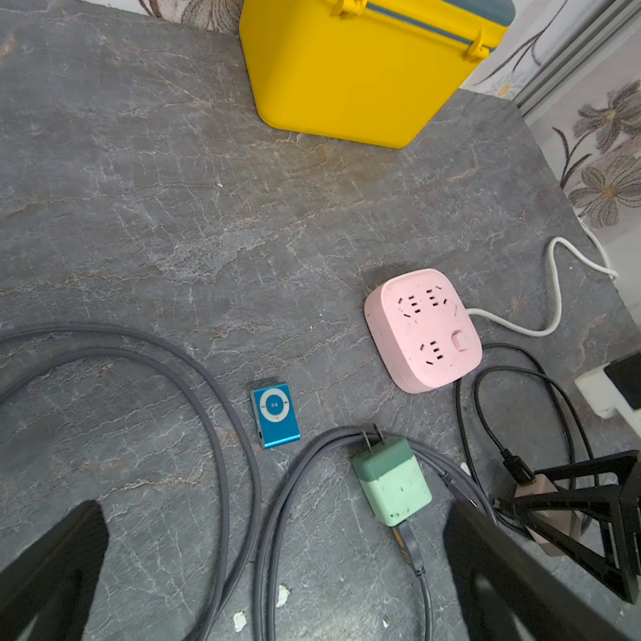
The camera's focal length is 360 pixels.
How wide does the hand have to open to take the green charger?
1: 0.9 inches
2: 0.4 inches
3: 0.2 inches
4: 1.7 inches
4
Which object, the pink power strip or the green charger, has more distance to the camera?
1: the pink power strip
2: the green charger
1
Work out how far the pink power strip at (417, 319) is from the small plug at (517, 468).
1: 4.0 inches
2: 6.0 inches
2
